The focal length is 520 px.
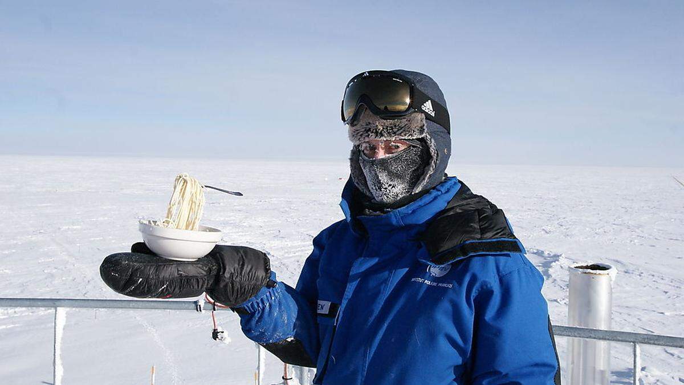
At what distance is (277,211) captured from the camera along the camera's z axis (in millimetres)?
15828

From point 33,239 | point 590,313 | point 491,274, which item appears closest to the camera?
point 491,274

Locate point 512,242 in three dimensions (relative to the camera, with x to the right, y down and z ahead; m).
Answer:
(0.44, 0.13, 1.33)

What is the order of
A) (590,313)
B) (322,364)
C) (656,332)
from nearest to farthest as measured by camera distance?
1. (322,364)
2. (590,313)
3. (656,332)

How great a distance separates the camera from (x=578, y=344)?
2434 millimetres

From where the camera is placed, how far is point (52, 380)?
443 centimetres

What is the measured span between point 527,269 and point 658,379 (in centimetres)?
435

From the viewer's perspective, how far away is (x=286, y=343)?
1779mm

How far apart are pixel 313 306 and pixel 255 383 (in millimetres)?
2805

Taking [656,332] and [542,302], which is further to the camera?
[656,332]

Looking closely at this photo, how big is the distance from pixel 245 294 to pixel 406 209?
1.88 ft

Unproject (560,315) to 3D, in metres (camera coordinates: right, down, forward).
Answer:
(2.70, 1.53, 6.39)

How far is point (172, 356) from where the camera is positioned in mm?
5031

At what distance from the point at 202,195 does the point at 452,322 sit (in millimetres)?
896

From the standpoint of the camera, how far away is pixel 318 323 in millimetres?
1761

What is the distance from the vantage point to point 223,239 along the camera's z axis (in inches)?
400

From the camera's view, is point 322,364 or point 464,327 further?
point 322,364

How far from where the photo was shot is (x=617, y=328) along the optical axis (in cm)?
597

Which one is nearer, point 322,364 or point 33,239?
point 322,364

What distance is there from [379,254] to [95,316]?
5563 millimetres

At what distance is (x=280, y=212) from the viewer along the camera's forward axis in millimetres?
15688

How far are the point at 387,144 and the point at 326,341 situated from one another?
66cm

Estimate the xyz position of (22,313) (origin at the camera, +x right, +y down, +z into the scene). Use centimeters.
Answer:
(-382, 145, 617)
